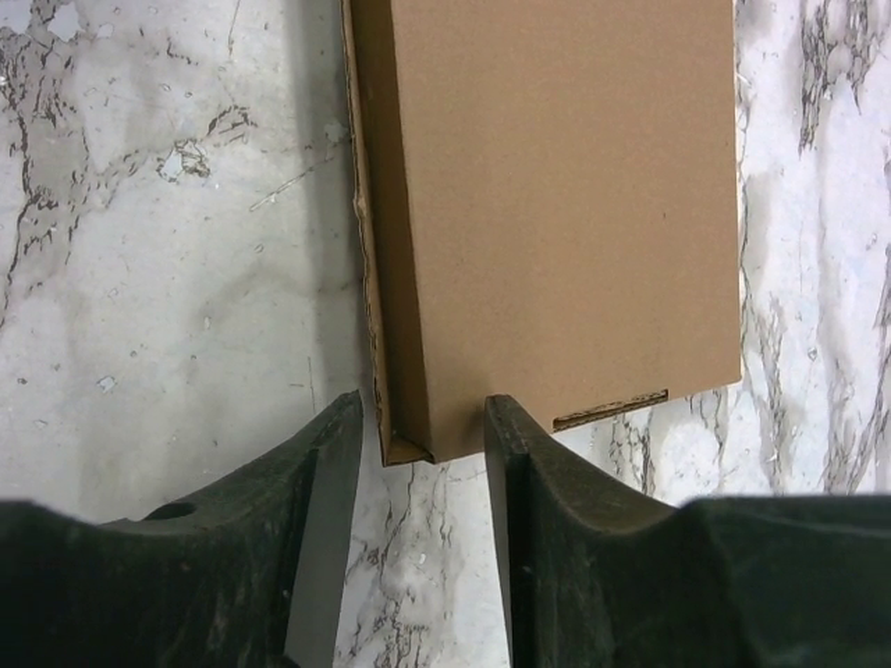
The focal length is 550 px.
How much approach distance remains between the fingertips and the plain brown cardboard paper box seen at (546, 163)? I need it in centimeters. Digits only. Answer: 6.0
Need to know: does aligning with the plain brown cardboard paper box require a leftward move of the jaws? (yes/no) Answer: no
